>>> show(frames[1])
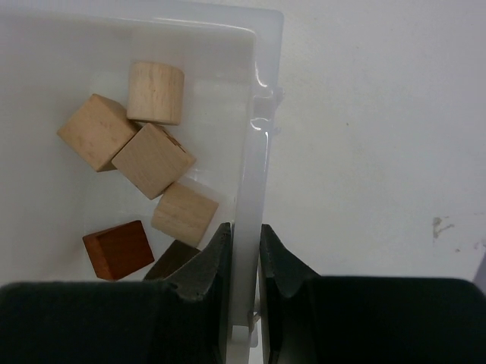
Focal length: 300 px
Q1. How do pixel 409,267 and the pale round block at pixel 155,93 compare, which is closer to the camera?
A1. the pale round block at pixel 155,93

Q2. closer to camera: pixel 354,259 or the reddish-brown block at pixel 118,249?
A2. the reddish-brown block at pixel 118,249

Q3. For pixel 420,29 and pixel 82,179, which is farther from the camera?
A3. pixel 420,29

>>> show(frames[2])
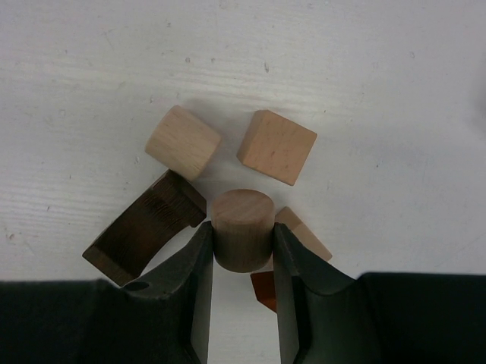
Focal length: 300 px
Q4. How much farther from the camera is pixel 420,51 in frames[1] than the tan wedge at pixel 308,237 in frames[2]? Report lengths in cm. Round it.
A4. 7 cm

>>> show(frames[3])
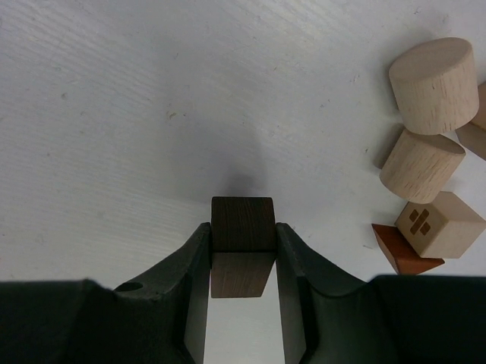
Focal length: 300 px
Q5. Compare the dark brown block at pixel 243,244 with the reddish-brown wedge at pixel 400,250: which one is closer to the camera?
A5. the dark brown block

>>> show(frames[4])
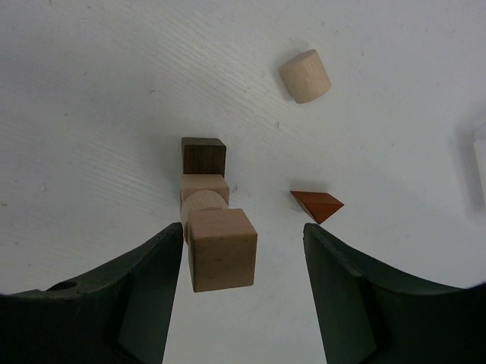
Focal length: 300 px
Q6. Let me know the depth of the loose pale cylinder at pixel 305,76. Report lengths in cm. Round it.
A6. ~21 cm

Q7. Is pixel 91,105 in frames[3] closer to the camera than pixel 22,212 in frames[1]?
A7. yes

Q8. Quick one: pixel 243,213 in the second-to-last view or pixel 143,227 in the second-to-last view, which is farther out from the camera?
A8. pixel 143,227 in the second-to-last view

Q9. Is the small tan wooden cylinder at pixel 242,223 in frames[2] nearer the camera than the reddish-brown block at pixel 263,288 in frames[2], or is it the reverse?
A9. the small tan wooden cylinder

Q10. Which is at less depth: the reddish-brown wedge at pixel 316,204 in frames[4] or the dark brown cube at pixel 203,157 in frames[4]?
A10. the dark brown cube

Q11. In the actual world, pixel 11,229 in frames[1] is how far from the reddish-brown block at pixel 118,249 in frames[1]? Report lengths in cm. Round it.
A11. ~6 cm

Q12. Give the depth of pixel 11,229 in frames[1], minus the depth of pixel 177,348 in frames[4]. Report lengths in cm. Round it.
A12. -12 cm

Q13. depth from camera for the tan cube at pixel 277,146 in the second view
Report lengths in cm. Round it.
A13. ~15 cm

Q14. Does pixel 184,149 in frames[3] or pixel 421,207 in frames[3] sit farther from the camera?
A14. pixel 421,207 in frames[3]

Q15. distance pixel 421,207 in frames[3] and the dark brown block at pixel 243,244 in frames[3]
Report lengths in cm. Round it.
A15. ~11 cm

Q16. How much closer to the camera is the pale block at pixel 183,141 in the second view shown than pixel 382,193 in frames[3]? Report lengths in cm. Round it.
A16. 4 cm

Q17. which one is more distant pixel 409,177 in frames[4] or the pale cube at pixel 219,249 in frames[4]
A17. pixel 409,177 in frames[4]

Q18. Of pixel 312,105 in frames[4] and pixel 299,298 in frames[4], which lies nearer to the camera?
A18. pixel 312,105 in frames[4]

